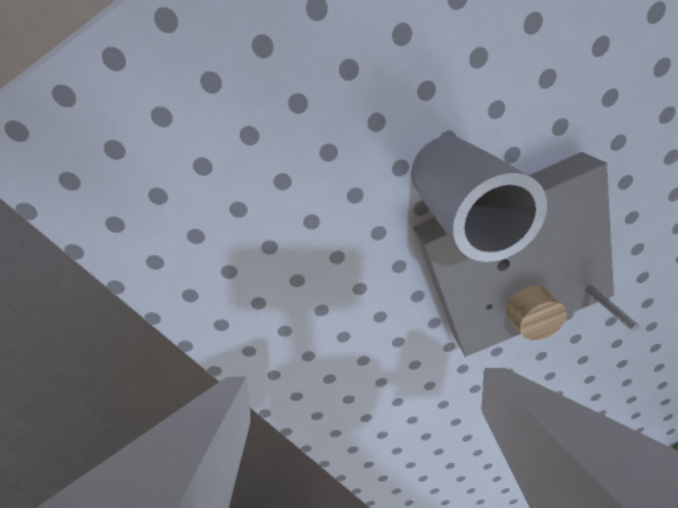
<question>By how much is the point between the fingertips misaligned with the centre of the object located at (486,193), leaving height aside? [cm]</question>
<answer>7.4 cm.</answer>
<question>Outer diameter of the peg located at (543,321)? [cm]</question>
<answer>2.6 cm.</answer>
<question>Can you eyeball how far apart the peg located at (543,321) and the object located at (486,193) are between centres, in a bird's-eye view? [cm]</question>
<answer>9.2 cm.</answer>
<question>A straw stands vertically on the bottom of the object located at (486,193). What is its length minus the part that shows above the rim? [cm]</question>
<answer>5.3 cm.</answer>
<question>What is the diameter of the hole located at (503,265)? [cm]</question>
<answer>0.7 cm.</answer>
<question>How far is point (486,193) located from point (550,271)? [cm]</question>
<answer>6.9 cm.</answer>
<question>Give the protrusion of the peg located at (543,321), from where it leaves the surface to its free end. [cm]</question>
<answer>1.5 cm.</answer>
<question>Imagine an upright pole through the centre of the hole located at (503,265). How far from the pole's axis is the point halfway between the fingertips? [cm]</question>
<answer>8.7 cm.</answer>
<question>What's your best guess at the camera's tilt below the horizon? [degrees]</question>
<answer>58°.</answer>
